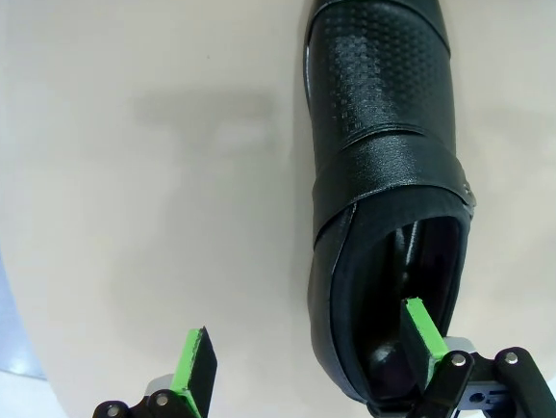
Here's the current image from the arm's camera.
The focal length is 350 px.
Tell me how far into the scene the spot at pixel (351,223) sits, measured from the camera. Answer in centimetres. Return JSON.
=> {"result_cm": 13.2}
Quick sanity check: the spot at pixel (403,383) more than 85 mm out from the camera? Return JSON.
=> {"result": true}
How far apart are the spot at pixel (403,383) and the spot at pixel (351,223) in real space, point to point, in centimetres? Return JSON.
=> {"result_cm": 9.2}
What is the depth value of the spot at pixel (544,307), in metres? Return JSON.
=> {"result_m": 0.284}
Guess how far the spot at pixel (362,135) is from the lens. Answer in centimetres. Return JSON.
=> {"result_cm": 13.4}
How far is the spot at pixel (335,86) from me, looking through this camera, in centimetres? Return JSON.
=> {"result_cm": 14.6}
